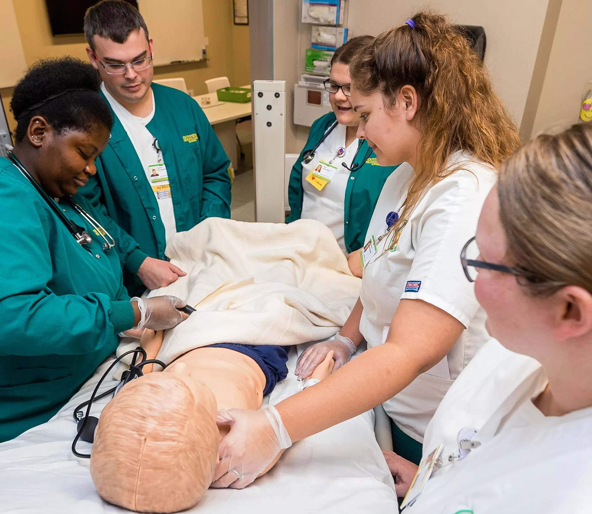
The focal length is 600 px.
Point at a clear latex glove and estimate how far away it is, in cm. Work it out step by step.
Pixel: (248, 445)
Edges: (219, 487), (273, 406)
Apparent span = sqrt((273 - 219)**2 + (487 - 406)**2) = 97 px
True span ~ 16.5 cm
Distance from the camera = focal length * true span / apparent span = 600 * 16.5 / 97 = 102.1 cm
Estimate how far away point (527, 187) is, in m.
0.742
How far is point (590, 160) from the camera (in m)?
0.715
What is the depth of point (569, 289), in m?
0.713
